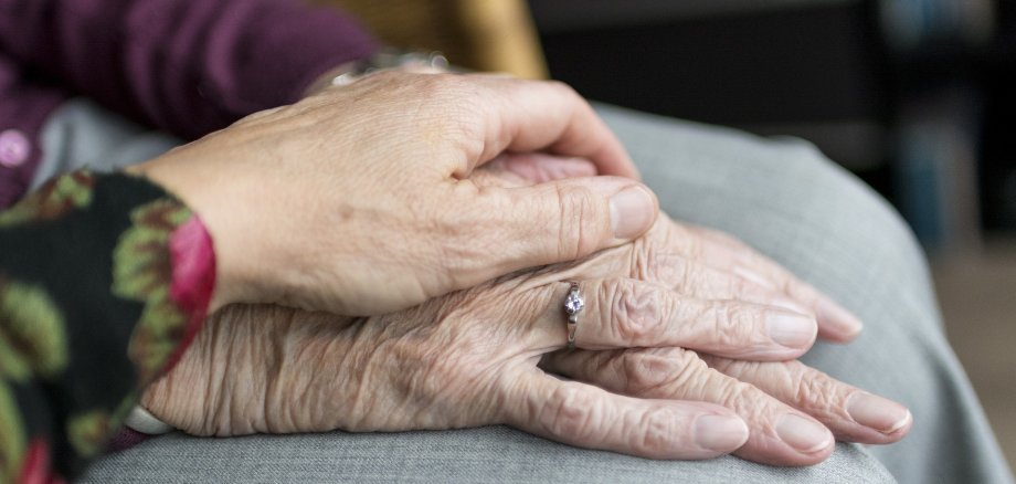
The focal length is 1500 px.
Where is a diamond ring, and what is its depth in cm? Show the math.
Position in the image: (573, 312)
Edges: (570, 349), (575, 282)
Size in the image = sqrt((575 - 570)^2 + (349 - 282)^2) = 67 px
Actual size: about 1.7 cm
Distance = focal length * actual size / size in the image = 1500 * 1.7 / 67 = 38.1 cm
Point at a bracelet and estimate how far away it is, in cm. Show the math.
Position in the image: (391, 63)
Edges: (331, 79), (443, 54)
Size in the image = sqrt((443 - 331)^2 + (79 - 54)^2) = 115 px
Actual size: about 3.6 cm
Distance = focal length * actual size / size in the image = 1500 * 3.6 / 115 = 47.0 cm
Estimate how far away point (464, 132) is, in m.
0.378
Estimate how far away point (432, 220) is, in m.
0.360
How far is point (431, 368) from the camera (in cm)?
36.9
